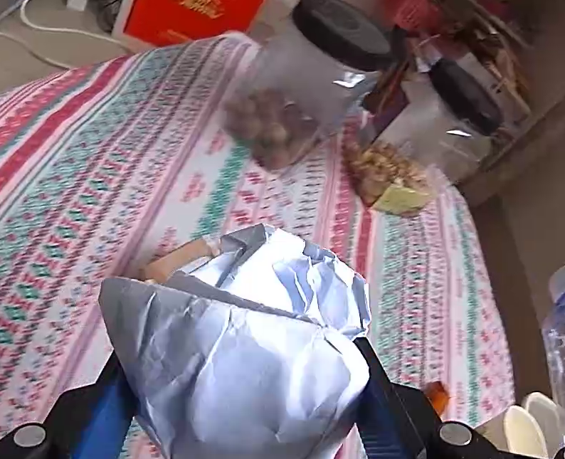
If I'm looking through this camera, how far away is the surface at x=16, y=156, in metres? About 0.293 m.
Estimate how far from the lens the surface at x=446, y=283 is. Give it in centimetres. It's about 46.2 cm away.
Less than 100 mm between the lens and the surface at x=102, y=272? No
